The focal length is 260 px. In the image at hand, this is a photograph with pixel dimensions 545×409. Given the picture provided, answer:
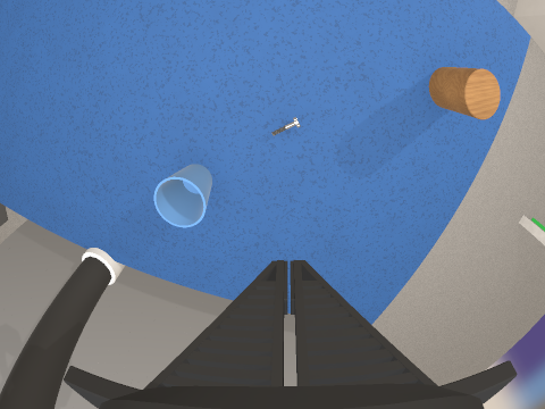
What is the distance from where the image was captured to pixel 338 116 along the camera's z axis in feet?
1.067

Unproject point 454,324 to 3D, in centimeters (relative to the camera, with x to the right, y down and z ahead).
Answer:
(171.4, 115.4, 185.0)

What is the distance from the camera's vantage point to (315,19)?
10.49 inches

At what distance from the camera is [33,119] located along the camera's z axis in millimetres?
323

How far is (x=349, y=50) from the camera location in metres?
0.283

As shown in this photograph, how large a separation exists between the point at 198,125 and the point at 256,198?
13.6 centimetres

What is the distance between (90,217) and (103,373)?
32.1 cm

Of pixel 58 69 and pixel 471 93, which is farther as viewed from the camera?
pixel 58 69

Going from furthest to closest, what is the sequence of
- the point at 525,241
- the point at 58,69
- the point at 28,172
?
the point at 525,241
the point at 28,172
the point at 58,69

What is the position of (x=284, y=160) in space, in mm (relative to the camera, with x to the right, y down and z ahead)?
(16, -61, 358)

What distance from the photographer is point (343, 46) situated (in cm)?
28.1

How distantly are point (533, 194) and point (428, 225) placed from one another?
181.0 centimetres

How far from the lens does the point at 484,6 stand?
217 mm

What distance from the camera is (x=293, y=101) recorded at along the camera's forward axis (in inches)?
12.56

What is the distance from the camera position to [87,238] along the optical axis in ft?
1.437

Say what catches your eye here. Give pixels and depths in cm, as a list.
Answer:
- bolt (286,126): 32.6 cm
- cylinder (466,91): 21.6 cm
- cup (184,197): 36.4 cm

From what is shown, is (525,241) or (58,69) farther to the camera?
(525,241)

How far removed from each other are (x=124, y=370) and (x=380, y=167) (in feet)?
2.043
